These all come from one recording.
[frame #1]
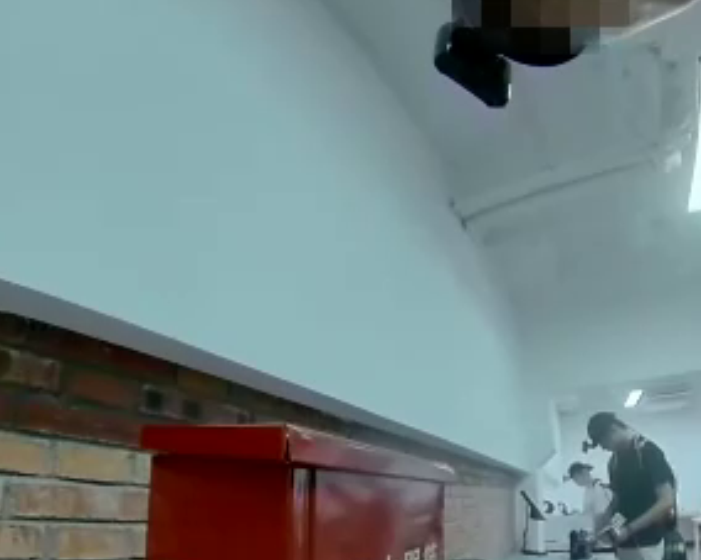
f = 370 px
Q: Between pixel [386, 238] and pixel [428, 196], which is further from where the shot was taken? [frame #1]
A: Checking pixel [428, 196] against pixel [386, 238], the farther from the camera turns out to be pixel [428, 196].
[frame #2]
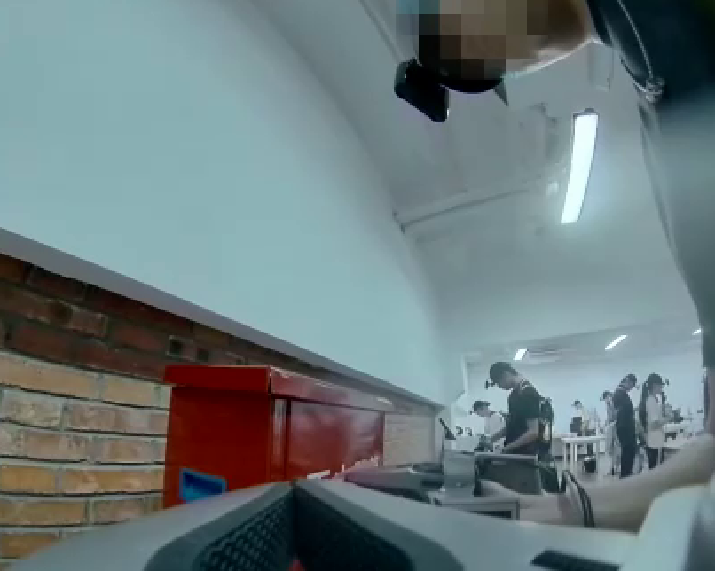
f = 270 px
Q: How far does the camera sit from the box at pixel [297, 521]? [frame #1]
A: Relative to the camera, the box at pixel [297, 521] sits at a depth of 0.197 m.
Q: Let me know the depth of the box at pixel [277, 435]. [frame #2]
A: Relative to the camera, the box at pixel [277, 435] sits at a depth of 0.198 m.
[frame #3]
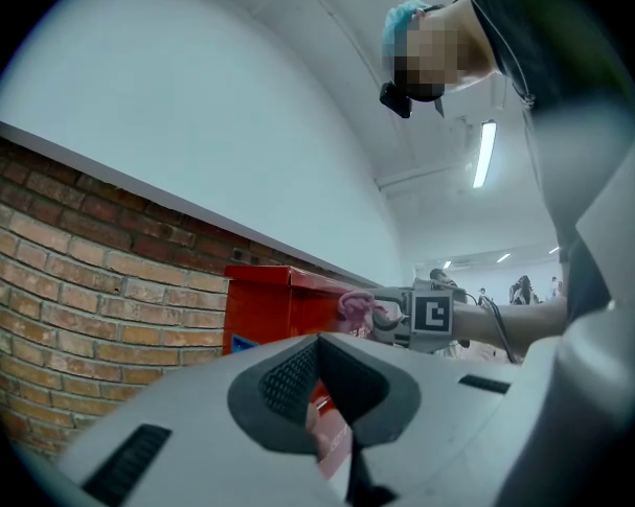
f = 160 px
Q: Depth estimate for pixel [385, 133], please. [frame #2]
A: From where the picture was taken, pixel [385, 133] is about 1.883 m away.
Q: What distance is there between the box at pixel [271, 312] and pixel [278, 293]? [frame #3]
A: The box at pixel [271, 312] and pixel [278, 293] sit about 0.028 m from each other.
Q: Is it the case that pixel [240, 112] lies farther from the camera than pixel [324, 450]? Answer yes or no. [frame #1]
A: Yes.
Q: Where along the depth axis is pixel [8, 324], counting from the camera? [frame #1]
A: Pixel [8, 324] sits 0.382 m from the camera.
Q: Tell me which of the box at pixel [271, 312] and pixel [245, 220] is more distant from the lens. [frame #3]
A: Seen from the camera, of the box at pixel [271, 312] and pixel [245, 220] the further one is pixel [245, 220].
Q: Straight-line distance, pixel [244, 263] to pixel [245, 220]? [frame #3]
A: A string stretched from pixel [244, 263] to pixel [245, 220] would measure 0.189 m.
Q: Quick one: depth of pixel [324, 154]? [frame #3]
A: Relative to the camera, pixel [324, 154] sits at a depth of 0.895 m.
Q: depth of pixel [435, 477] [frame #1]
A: Pixel [435, 477] is at a depth of 0.392 m.
